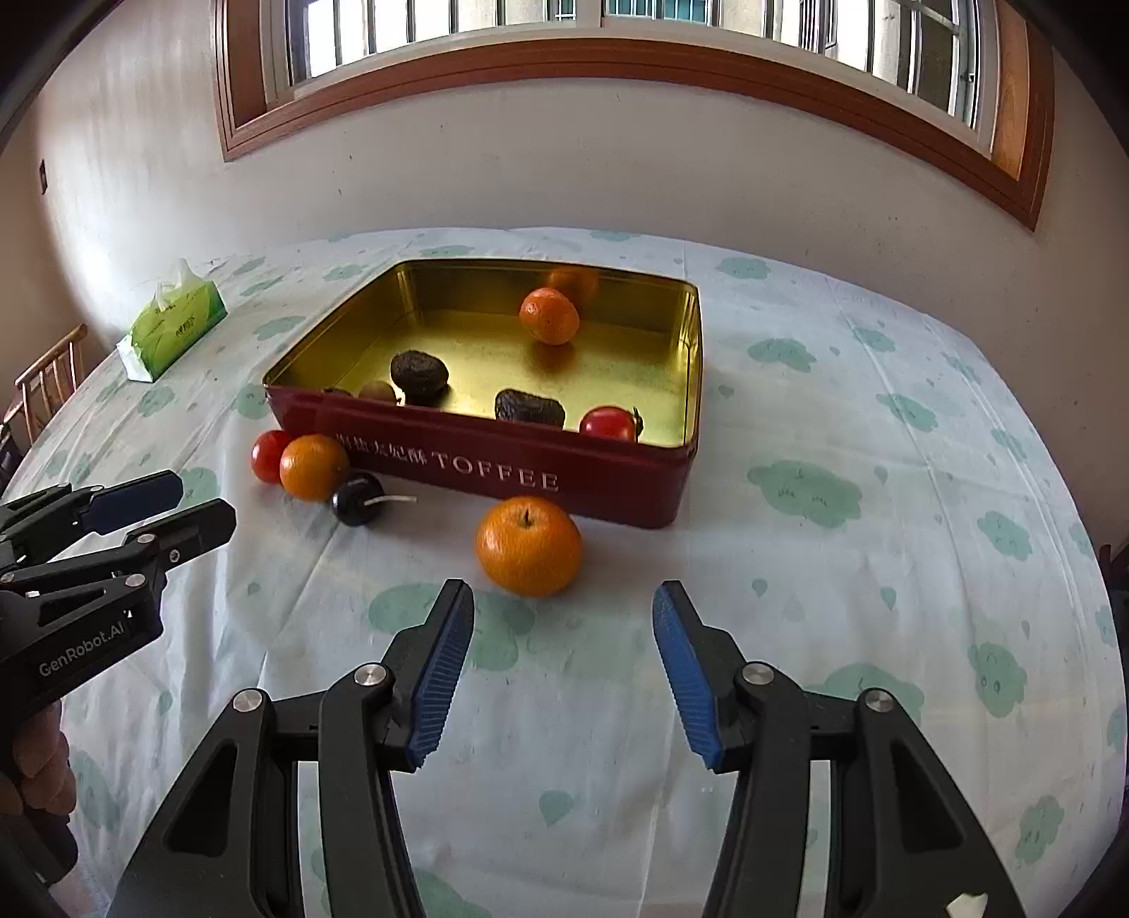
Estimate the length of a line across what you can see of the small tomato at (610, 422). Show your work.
Real size ≈ 2.8 cm
Edges: (581, 418), (636, 426)
Size in pixels = √((636 − 581)² + (426 − 418)²) = 56 px
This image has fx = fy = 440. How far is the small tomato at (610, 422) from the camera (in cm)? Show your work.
Distance = focal length × real size / size in pixels = 440 × 2.8 / 56 = 22.0 cm
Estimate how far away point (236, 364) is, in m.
0.306
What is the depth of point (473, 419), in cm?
17.8
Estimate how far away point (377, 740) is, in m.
0.060
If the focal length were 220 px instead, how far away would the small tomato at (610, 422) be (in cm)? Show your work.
Distance = focal length × real size / size in pixels = 220 × 2.8 / 56 = 11.0 cm
